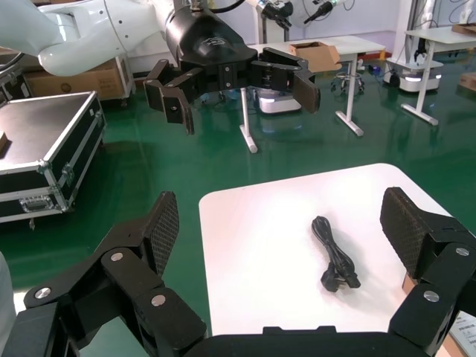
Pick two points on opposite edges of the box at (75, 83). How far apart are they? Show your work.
Real size ≈ 88.2 cm
Opposite edges: (32, 90), (125, 77)
Size in pixels = √((125 - 32)² + (90 - 77)²) = 94 px
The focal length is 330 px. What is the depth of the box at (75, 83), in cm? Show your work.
Depth = focal length × real size / size in pixels = 330 × 88.2 / 94 = 309.6 cm
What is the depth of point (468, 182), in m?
2.00
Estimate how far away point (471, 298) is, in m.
0.10
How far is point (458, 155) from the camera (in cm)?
226.8
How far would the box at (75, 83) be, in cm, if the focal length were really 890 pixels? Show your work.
Depth = focal length × real size / size in pixels = 890 × 88.2 / 94 = 835.1 cm
